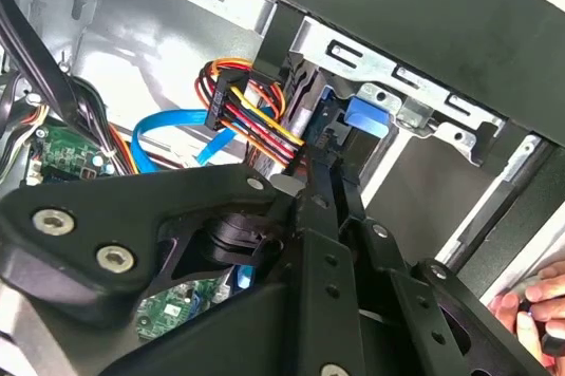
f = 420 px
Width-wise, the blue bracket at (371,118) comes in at 0.01 m.
